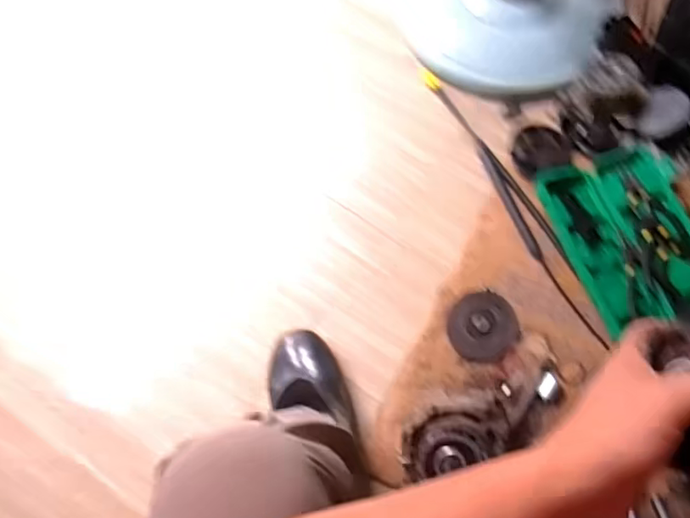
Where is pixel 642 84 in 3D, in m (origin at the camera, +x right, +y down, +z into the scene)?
(0.500, -0.294, 0.964)

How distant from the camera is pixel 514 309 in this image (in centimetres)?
86.6

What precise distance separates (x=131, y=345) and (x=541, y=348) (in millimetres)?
602

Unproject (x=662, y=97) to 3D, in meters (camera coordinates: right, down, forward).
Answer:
(0.534, -0.275, 0.958)

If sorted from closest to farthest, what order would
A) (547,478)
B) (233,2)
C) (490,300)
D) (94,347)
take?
(547,478) < (490,300) < (94,347) < (233,2)

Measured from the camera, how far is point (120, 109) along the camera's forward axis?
1.23 metres

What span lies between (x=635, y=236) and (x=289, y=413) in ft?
1.86

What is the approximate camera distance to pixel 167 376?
0.92 meters

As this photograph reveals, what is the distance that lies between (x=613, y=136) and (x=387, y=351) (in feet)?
1.69

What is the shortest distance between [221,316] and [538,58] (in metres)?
0.70

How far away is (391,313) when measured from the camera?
0.91m

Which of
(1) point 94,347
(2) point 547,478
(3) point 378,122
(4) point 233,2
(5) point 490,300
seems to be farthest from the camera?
(4) point 233,2

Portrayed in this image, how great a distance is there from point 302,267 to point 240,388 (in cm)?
21.3

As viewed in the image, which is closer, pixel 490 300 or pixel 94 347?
pixel 490 300

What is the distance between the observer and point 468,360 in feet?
2.80

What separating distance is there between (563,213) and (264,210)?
19.16 inches

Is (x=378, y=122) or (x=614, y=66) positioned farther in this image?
(x=378, y=122)

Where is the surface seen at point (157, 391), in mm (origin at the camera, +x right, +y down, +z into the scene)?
(-250, 191, 907)

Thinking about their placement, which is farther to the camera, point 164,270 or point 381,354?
point 164,270

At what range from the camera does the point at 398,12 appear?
1250mm

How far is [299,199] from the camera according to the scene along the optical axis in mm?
1054

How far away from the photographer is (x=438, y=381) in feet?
2.82

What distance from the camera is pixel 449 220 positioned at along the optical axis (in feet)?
3.15
